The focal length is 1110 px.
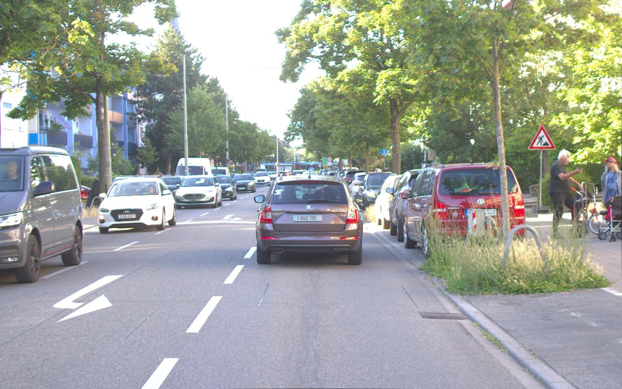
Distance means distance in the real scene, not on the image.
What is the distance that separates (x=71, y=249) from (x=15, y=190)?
6.48 ft

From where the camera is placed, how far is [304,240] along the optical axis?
16816mm

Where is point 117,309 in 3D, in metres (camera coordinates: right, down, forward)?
(-2.10, 1.29, 12.16)

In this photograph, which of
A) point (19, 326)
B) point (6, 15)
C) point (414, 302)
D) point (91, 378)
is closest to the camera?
point (91, 378)

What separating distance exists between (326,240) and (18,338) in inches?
293

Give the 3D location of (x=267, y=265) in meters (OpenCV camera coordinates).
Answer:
(-0.67, 1.20, 17.74)

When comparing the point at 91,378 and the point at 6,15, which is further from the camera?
the point at 6,15

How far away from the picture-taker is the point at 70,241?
17.4 meters

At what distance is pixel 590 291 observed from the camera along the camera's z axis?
44.6 feet

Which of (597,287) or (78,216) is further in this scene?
(78,216)

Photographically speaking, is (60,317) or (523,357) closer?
(523,357)

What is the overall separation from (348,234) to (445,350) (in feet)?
23.7

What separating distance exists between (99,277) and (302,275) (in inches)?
117

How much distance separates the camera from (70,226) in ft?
57.3

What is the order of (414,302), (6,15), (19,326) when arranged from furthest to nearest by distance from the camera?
(6,15) > (414,302) > (19,326)

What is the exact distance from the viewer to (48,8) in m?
22.0

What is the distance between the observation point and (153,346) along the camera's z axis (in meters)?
9.77

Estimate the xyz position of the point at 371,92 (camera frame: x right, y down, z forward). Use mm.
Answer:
(1903, -2960, 33811)

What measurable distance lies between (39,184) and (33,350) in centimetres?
720

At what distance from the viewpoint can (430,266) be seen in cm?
1735

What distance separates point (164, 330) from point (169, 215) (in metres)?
20.1

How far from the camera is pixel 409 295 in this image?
14.1 m

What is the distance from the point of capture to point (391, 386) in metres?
8.18
